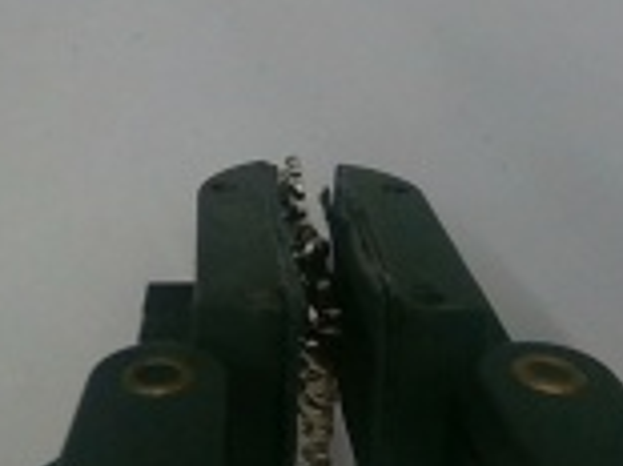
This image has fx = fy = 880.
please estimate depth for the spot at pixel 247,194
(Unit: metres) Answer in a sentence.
The camera sees the spot at pixel 247,194 at a depth of 0.099 m.
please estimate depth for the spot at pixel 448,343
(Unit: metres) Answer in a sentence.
The camera sees the spot at pixel 448,343 at a depth of 0.076 m.
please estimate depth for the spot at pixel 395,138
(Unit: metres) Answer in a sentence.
The camera sees the spot at pixel 395,138 at a depth of 0.143 m.
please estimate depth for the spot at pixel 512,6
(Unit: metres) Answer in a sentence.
The camera sees the spot at pixel 512,6 at a depth of 0.151 m.
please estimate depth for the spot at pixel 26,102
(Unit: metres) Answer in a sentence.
The camera sees the spot at pixel 26,102 at a depth of 0.152 m.
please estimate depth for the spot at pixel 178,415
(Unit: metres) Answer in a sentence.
The camera sees the spot at pixel 178,415 at a depth of 0.066 m.
